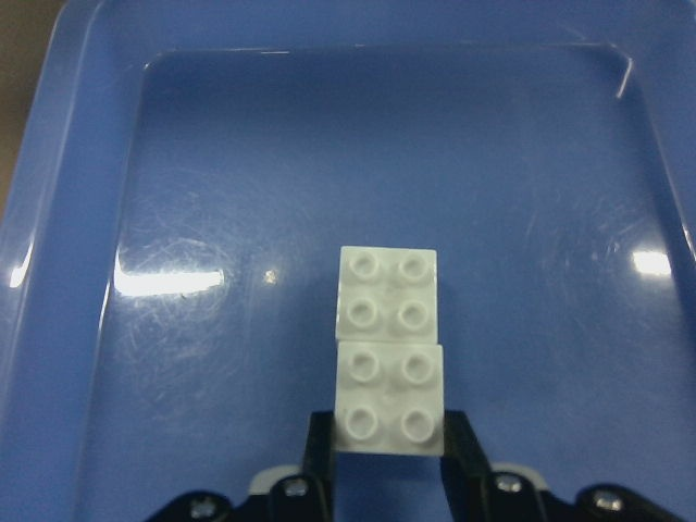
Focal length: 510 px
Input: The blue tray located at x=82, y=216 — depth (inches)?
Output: 7.1 inches
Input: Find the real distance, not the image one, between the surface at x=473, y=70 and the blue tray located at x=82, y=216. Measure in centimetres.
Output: 17.0 centimetres
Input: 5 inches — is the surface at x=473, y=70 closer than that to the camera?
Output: No
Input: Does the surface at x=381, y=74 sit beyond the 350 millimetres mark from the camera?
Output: No
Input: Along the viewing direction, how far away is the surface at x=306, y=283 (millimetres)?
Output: 185 millimetres
